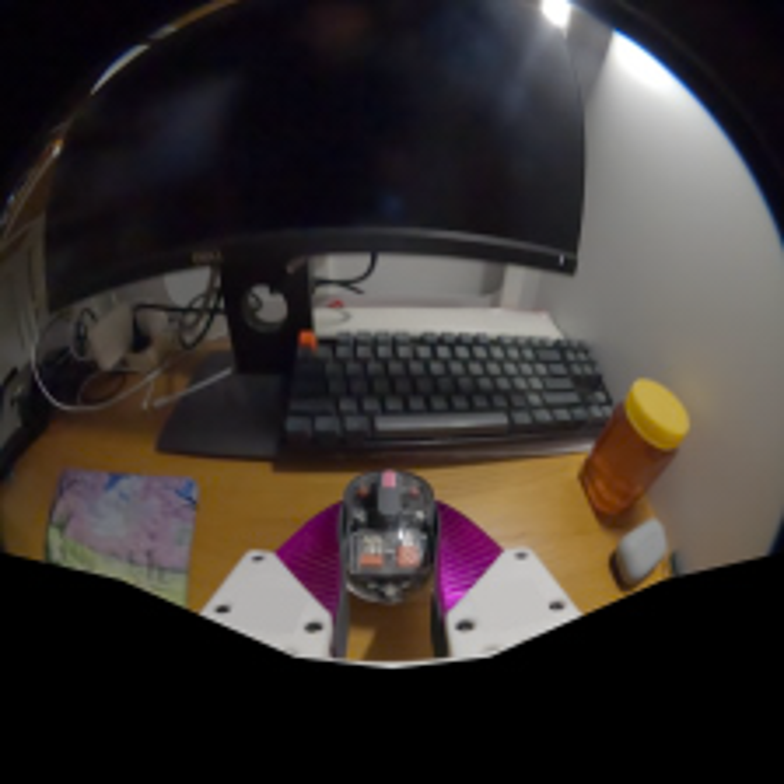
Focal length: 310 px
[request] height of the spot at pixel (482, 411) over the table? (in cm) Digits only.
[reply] 5.1
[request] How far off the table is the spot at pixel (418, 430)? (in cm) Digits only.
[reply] 4.7
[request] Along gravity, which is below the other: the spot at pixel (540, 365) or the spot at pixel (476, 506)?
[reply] spot at pixel (476, 506)
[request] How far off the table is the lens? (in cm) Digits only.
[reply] 22.8
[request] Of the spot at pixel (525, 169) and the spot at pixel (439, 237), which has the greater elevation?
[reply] spot at pixel (525, 169)
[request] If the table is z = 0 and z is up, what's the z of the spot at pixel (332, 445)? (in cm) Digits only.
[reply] 3.4
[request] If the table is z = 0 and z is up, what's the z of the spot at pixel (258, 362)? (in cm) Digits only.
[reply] 3.0
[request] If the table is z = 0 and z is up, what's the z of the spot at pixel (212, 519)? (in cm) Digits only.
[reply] 0.0
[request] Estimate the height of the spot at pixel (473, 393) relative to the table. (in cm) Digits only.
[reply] 5.4
